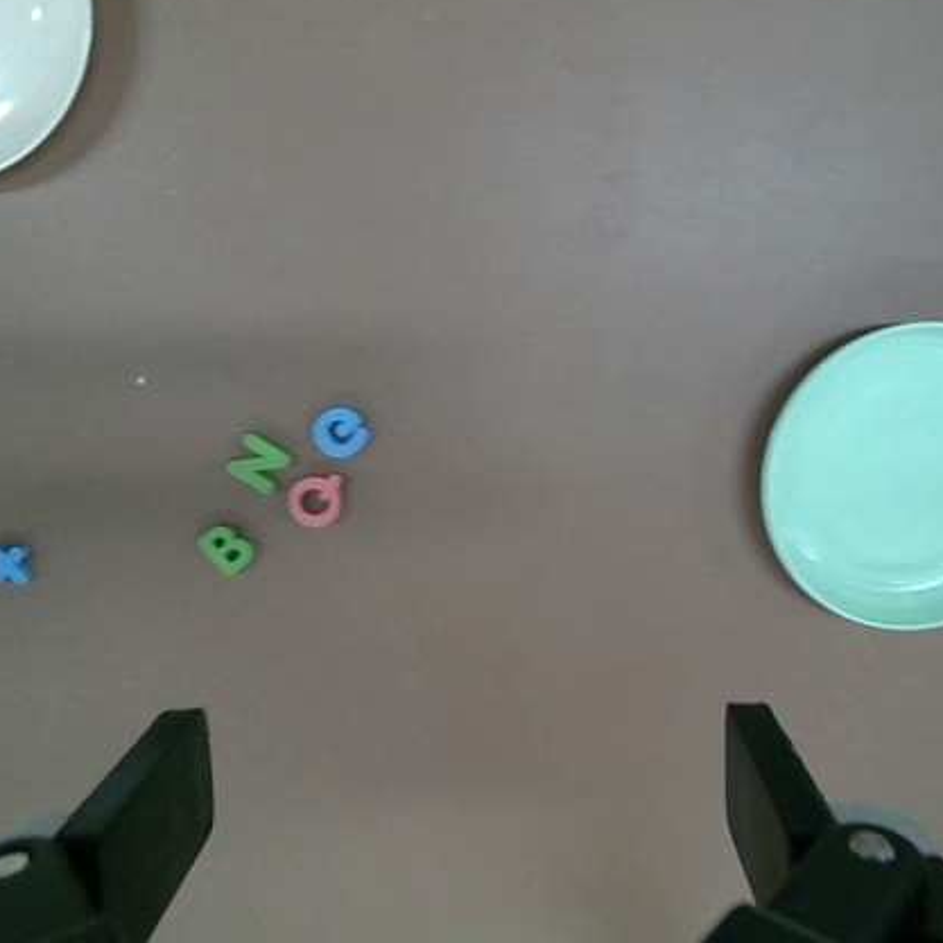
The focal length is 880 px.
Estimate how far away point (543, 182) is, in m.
0.533
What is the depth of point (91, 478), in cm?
55.3
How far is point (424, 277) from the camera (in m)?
0.540
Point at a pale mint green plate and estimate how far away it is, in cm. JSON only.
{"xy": [919, 469], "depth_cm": 56.6}
